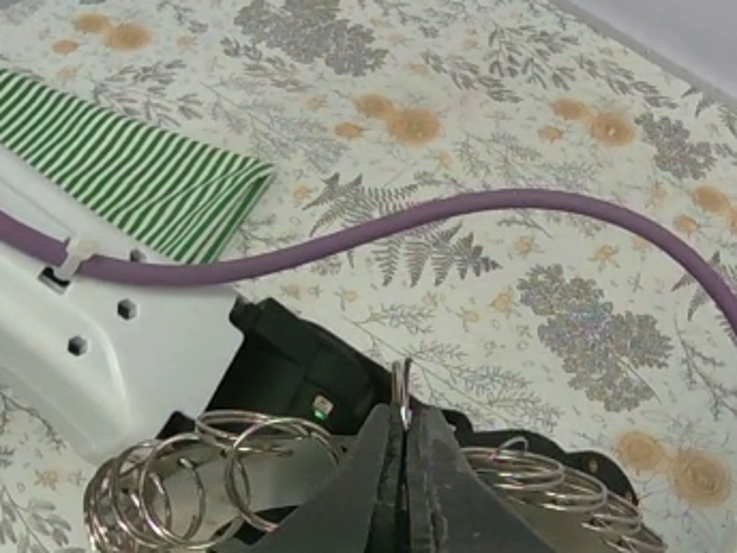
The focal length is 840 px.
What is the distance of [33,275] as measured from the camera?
9.40 inches

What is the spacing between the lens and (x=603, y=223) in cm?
65.4

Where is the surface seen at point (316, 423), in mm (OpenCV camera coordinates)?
(-17, 48, 275)

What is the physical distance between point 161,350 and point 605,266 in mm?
444

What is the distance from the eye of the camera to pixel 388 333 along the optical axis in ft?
1.92

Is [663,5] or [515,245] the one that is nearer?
[515,245]

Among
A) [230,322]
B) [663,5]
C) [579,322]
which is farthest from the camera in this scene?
[663,5]

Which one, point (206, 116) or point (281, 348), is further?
point (206, 116)

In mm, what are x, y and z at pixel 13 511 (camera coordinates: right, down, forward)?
(-210, 139, 500)

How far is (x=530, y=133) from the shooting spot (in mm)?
717

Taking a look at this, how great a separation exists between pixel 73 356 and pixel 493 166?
497 millimetres

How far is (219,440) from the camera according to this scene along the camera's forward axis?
249 mm

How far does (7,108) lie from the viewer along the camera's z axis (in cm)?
69.7

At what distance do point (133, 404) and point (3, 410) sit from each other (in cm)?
34.0

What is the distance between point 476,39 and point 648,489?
0.46 m

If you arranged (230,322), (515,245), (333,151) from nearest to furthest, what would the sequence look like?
(230,322)
(515,245)
(333,151)

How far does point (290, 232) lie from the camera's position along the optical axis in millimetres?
641

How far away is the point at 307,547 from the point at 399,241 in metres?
0.56

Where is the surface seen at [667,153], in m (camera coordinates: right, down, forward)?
(0.256, -0.105, 0.708)

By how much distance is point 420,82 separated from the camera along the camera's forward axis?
29.70 inches

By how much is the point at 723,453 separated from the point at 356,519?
1.669ft

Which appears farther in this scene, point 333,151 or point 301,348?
point 333,151

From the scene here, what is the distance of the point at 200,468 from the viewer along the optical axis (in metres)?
0.25
